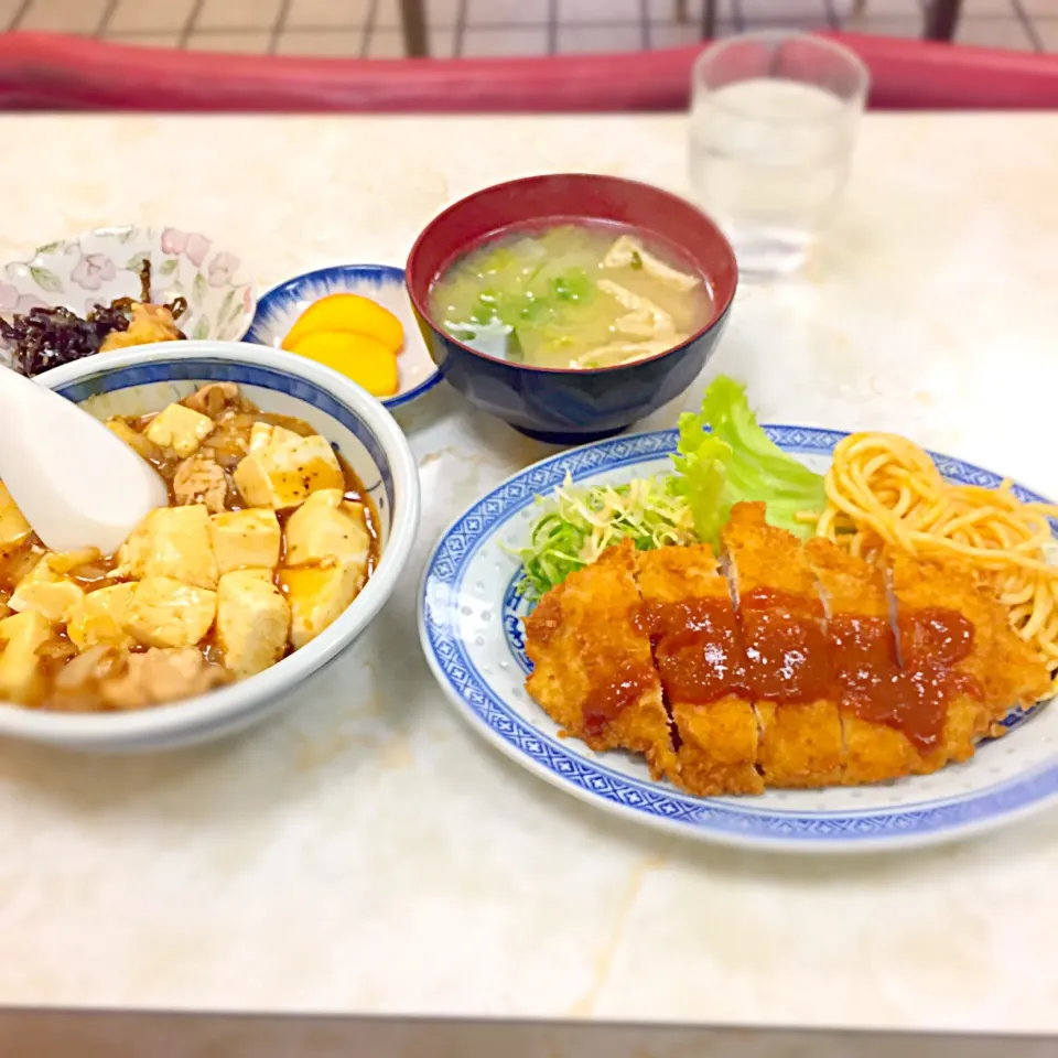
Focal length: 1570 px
Measure longest side of the fried chicken cutlet at 777,664. Write numbers in words.

fifteen centimetres

Can you estimate how wide the blue and white ceramic bowl at 365,287 actually is? Write numbers in words.

seven centimetres

The glass of water at 774,140: how long? Write numbers in words.

ten centimetres

Is the breaded cutlet slice at 785,651 nearer the camera than the glass of water at 774,140, or is it the reverse?

the breaded cutlet slice

What distance is the fried chicken cutlet at 777,664 from the camera at? Write numbers in words.

forty-seven centimetres

Width of the glass of water at 774,140 please. Write numbers in words.

seven centimetres

Is the red lacquer soup bowl at 551,385 more than 21 centimetres in width? Reply YES or NO.

NO

If I'm looking through this camera, how far away is the blue and white ceramic bowl at 365,287? Write numbers in words.

sixty-two centimetres

